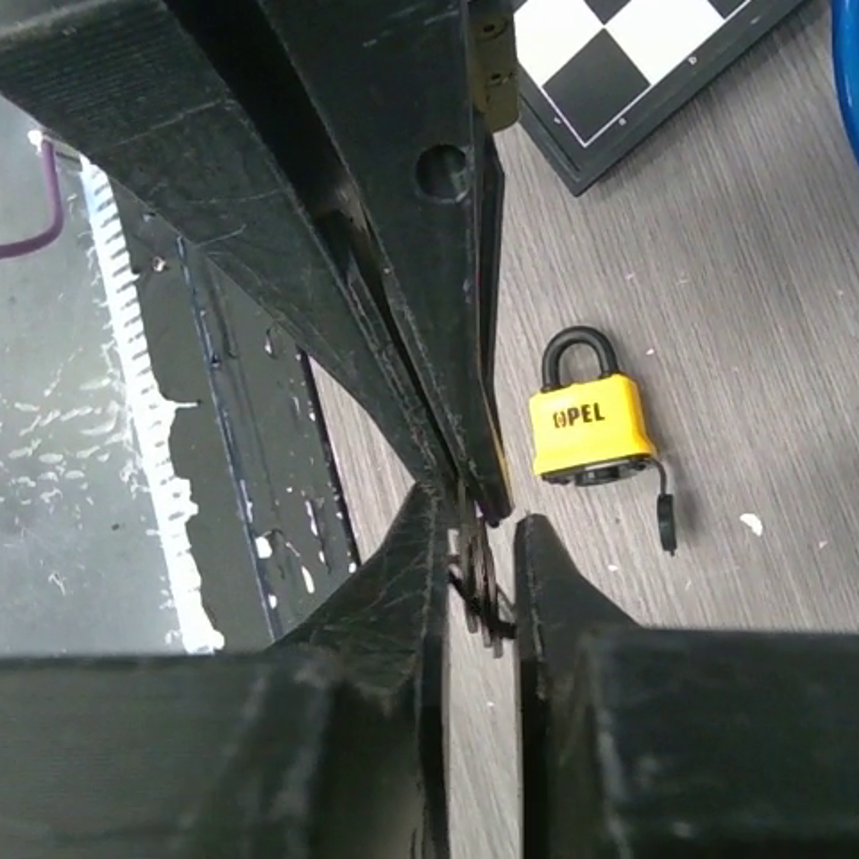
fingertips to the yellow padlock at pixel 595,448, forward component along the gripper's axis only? 11 centimeters
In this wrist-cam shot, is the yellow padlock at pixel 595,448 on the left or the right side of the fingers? right
